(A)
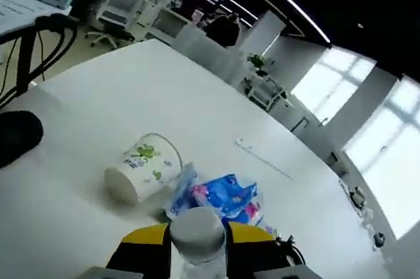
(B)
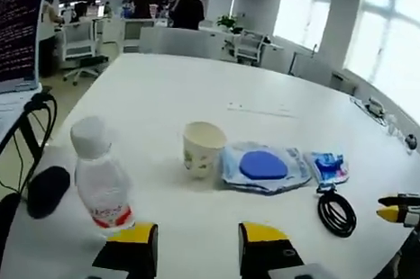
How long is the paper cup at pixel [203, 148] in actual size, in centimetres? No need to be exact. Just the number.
10

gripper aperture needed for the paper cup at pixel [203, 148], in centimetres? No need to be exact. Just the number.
6

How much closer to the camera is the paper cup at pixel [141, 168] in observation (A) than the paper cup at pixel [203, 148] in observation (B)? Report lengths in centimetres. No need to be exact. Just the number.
9

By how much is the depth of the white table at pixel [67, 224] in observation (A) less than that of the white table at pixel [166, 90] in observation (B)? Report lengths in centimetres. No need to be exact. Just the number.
46

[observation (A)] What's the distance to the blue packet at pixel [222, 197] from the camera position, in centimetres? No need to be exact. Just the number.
28

